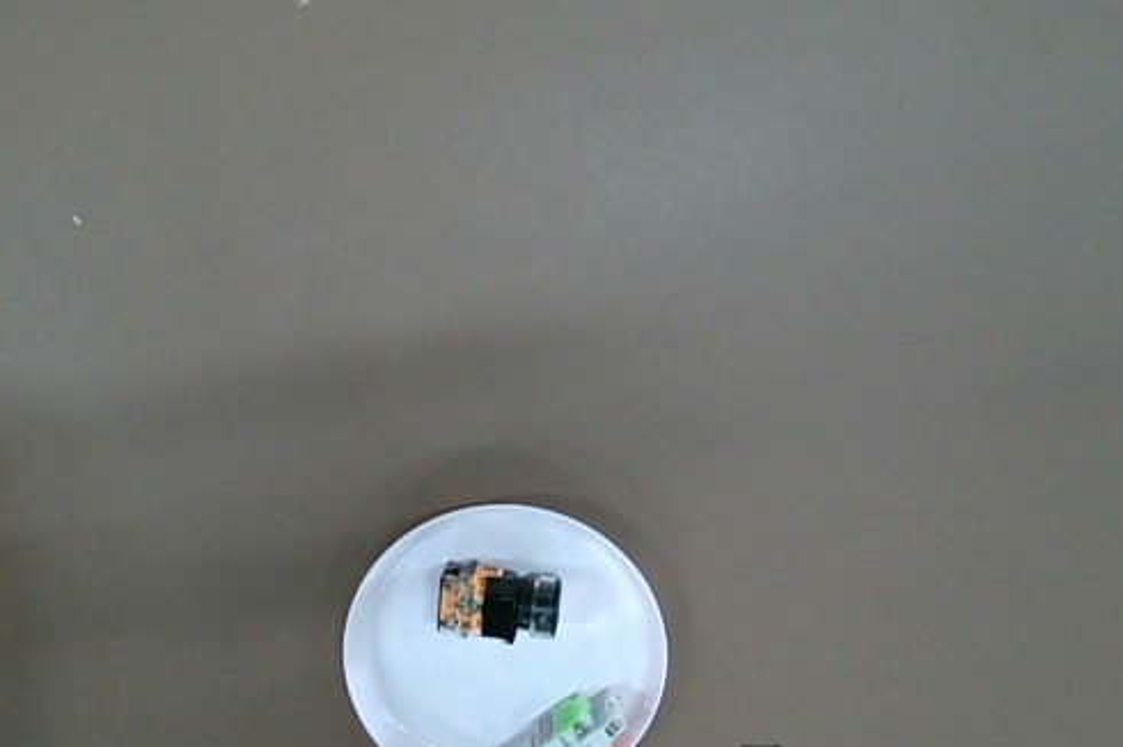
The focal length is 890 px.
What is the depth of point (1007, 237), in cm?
46.7
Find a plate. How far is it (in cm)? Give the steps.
Pixel: (436, 697)
Opposite edges: (344, 655), (665, 655)
Size in the image = 665 - 344 = 321 px
Physical size ~ 18.4 cm
Depth = focal length * physical size / size in the image = 890 * 18.4 / 321 = 51.0 cm
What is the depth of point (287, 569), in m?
0.512
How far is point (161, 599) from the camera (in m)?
0.516
